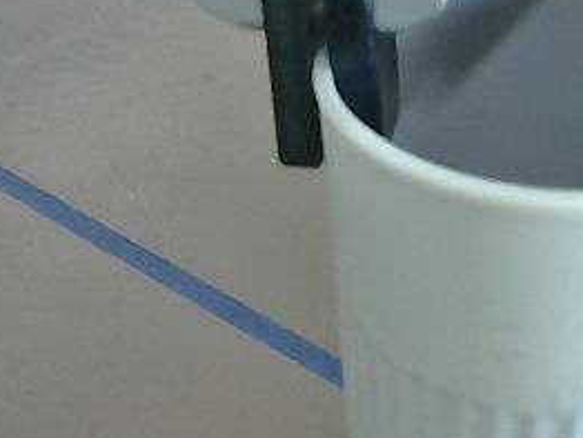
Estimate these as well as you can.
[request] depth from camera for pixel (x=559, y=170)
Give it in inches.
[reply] About 8.3 in from the camera.
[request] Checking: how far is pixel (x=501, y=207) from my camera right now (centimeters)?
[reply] Approximately 14.7 cm.
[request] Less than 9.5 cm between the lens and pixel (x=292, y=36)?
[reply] No.
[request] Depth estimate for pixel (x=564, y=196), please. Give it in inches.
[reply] Depth: 5.7 in.
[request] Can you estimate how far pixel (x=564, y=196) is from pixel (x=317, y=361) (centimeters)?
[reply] They're about 22.9 cm apart.
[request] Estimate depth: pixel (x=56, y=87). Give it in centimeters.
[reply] About 50.1 cm from the camera.
